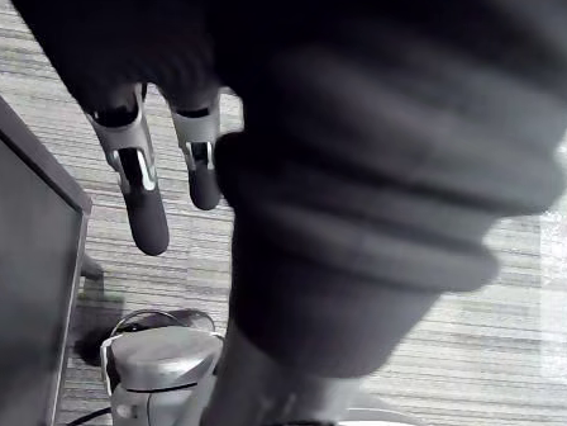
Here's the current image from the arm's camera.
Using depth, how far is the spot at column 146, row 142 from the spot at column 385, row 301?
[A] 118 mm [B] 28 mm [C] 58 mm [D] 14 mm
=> [A] 118 mm
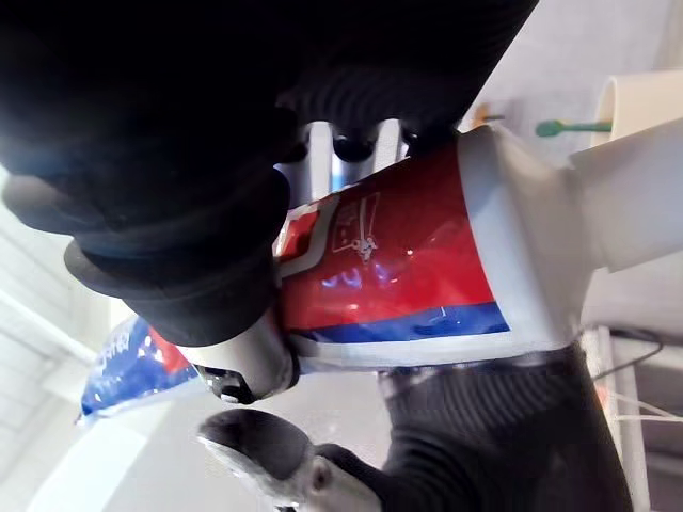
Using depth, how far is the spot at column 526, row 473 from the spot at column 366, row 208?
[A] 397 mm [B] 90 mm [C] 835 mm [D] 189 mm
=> [B] 90 mm
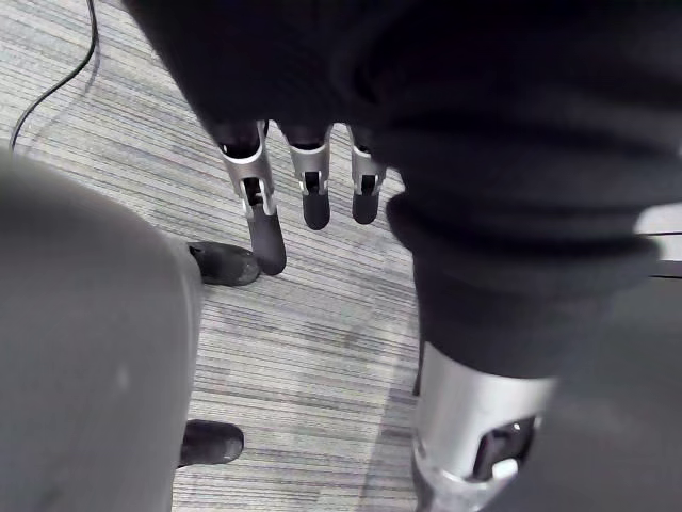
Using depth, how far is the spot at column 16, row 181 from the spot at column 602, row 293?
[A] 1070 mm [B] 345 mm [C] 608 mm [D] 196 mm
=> [D] 196 mm
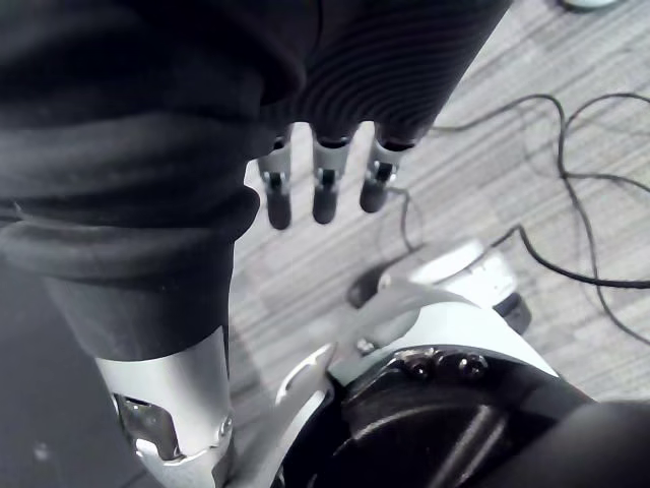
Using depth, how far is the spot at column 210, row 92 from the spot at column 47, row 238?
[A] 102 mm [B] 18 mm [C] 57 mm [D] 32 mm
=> [D] 32 mm
